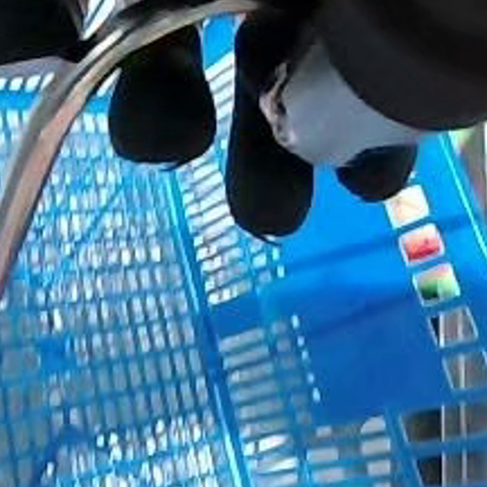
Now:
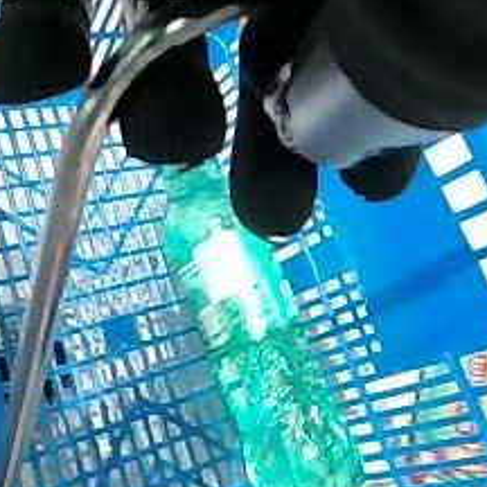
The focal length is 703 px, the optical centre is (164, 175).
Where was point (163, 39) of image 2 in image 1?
moved
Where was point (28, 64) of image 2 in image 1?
moved
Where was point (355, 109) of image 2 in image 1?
on the gripper
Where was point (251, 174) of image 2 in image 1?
on the gripper
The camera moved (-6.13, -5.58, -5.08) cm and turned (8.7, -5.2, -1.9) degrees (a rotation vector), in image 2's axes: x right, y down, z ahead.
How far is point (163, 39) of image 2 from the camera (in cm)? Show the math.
Match in image 1: it moved, so can't triangulate
Depth by eye ~ 11.2 cm
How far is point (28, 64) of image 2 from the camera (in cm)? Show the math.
Match in image 1: it moved, so can't triangulate
Depth by eye ~ 12.4 cm
